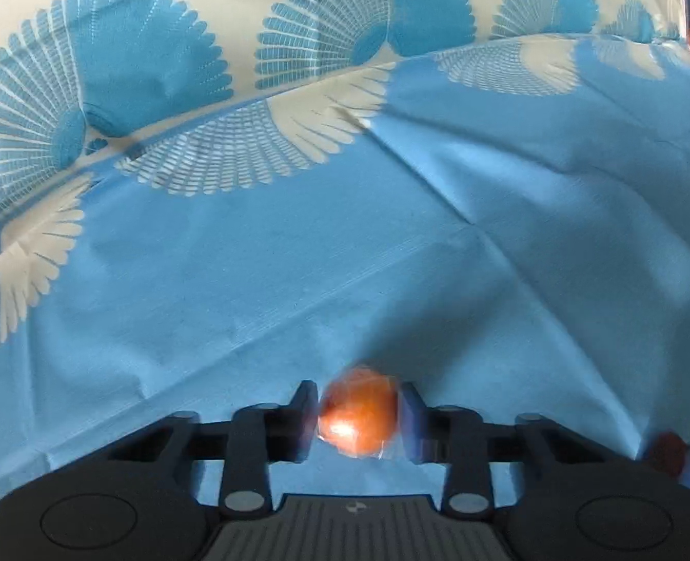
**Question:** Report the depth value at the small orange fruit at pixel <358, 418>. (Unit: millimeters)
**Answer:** Roughly 132 mm.

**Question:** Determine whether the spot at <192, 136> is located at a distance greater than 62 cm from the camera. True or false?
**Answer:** False.

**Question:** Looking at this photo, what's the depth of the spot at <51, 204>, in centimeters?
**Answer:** Roughly 25.7 cm.

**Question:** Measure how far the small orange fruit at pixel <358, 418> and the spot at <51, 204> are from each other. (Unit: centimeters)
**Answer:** Roughly 31.5 cm.

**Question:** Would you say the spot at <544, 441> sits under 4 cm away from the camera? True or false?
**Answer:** False.

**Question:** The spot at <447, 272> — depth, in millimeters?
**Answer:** Roughly 213 mm.

